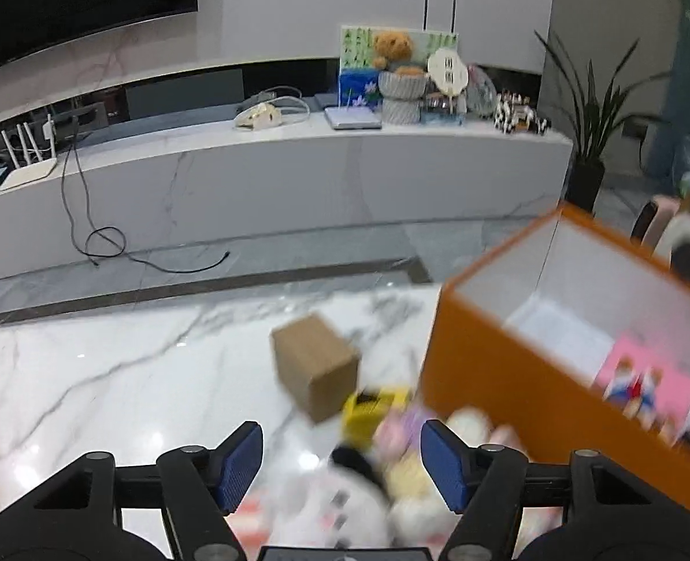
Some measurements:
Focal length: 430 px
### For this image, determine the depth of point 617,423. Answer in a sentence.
The camera depth at point 617,423 is 193 millimeters.

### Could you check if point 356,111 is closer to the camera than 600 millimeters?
No

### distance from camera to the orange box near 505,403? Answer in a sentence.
The orange box near 505,403 is at a depth of 255 millimeters.

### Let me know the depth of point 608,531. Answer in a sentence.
The estimated depth of point 608,531 from the camera is 54 millimeters.

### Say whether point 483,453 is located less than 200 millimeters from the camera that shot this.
Yes

